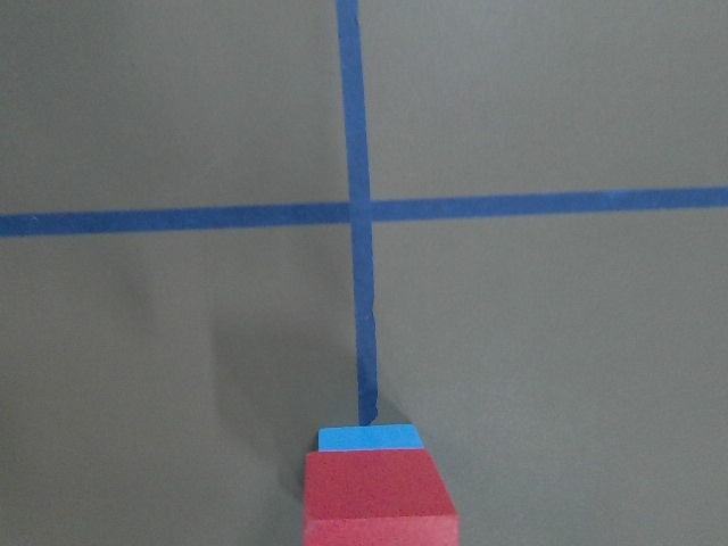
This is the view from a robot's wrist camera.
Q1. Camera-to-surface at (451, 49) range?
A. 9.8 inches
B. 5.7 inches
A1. A

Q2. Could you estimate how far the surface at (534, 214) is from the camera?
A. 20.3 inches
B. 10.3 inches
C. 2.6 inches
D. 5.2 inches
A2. B

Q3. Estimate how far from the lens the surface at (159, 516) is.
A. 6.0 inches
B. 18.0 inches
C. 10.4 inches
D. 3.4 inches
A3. C

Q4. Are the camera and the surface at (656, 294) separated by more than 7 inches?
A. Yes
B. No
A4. A

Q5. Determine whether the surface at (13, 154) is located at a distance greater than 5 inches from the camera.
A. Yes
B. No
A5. A

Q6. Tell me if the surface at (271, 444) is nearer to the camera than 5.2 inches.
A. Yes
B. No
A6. B

